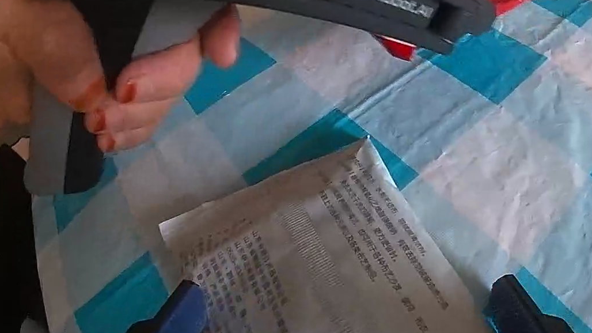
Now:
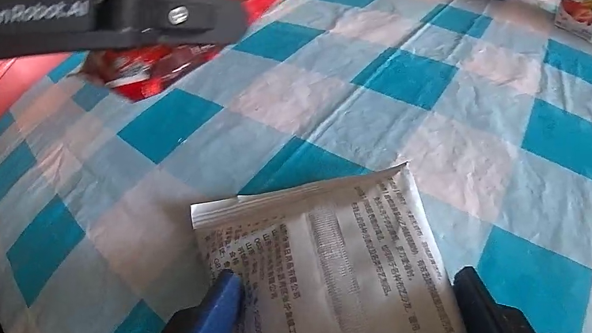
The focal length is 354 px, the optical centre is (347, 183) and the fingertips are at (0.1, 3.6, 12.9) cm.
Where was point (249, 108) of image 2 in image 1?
[302, 66]
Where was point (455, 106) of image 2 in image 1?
[529, 105]
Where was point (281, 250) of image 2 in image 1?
[260, 258]
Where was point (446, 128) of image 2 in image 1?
[509, 130]
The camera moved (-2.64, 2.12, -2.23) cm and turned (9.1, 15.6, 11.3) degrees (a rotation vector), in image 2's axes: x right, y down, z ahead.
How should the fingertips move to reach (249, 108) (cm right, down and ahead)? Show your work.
Match in image 1: (302, 66)
Lens distortion: small
Without the rotation = (302, 66) rotated by (-9.1, -15.6, -11.3) degrees = (184, 140)
Parallax in x = 184 − 249 = -65 px
Pixels from centre = 184 − 347 = -163 px
Depth = (focal length × move right − pixels from centre × move ahead) / parallax = (354 × (-2.64) − (-163) × (-2.23)) / (-65) = (-934.56 − 363.49) / (-65) = -1298.05 / (-65) = 20.0 cm
Right of the camera ≈ -5.8 cm
Down from the camera ≈ -4.5 cm
Offset = (right, down, depth) − fingertips = (-5.8, -4.5, 20.0) − (0.1, 3.6, 12.9) = (-5.9, -8.1, 7.1) cm
Between the fingers? no
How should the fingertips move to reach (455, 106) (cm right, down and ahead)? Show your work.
Match in image 1: (529, 105)
Lens distortion: too large to triangulate
Depth ≈ 19.9 cm
Right of the camera ≈ 6.4 cm
Down from the camera ≈ -4.6 cm
Offset = (right, down, depth) − fingertips = (6.4, -4.6, 19.9) − (0.1, 3.6, 12.9) = (6.3, -8.2, 7.0) cm
Between the fingers? no
